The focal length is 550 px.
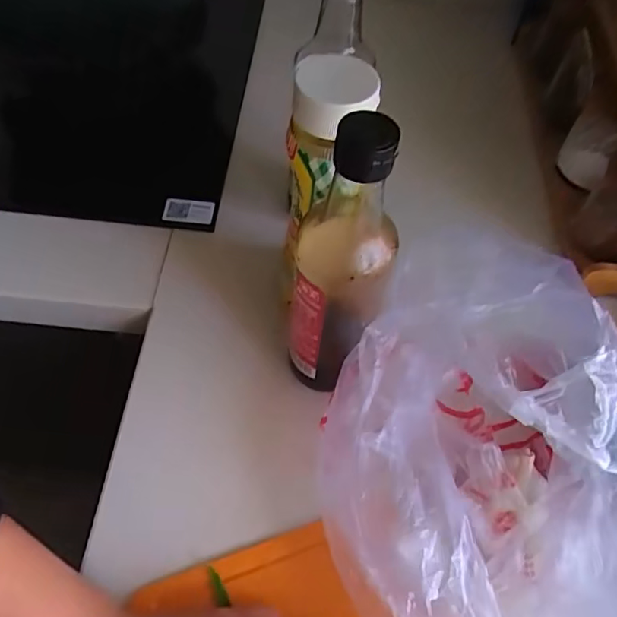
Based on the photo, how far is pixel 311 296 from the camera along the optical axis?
345mm

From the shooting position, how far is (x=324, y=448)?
15.47 inches

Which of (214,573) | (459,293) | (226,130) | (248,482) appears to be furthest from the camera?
(226,130)

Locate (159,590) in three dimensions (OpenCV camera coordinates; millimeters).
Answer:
(-99, 187, 364)

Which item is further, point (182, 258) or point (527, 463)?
point (182, 258)

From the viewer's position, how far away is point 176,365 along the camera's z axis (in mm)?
512

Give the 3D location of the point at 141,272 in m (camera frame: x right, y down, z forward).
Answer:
(-0.162, -0.035, 0.532)

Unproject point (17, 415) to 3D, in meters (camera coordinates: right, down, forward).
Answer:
(-0.336, 0.123, 0.633)

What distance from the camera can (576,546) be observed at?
1.167 feet

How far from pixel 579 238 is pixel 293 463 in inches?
14.54

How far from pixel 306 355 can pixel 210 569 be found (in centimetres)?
16.1

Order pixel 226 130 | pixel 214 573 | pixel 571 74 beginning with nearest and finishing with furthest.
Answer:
pixel 214 573
pixel 571 74
pixel 226 130

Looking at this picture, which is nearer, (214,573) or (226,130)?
(214,573)

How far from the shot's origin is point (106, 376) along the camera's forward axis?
2.067 feet

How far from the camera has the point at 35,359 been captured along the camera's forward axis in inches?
24.38

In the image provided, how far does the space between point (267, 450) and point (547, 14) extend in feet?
2.116

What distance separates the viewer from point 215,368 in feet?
1.670

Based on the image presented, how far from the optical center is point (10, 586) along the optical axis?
0.291 m

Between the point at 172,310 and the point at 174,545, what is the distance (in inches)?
8.54

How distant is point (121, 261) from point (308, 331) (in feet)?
0.788

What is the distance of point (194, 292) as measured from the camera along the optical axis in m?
0.532

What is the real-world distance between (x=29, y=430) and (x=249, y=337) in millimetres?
317

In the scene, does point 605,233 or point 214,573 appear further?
point 605,233
